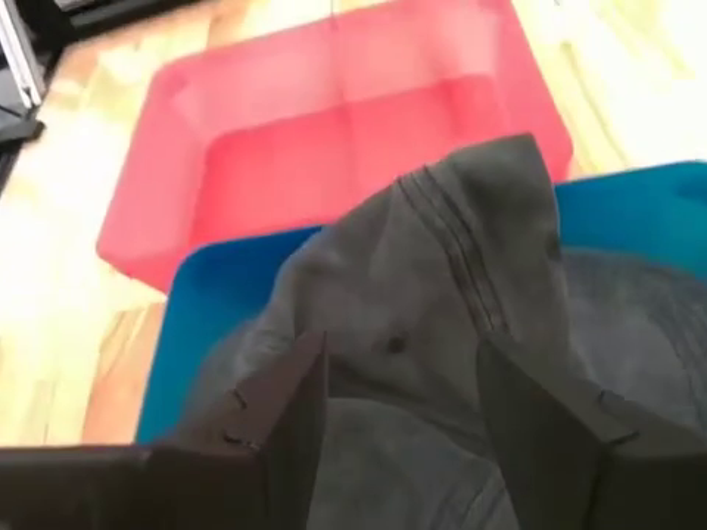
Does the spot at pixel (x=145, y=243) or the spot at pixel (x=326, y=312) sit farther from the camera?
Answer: the spot at pixel (x=145, y=243)
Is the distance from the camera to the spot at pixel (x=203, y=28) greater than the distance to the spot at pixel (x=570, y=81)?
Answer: Yes.
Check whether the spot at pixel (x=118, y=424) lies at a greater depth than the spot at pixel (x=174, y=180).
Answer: No.
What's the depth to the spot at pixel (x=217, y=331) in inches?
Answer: Estimated at 9.2 in.
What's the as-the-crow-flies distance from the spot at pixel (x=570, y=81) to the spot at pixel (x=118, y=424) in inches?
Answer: It comes to 14.7 in.
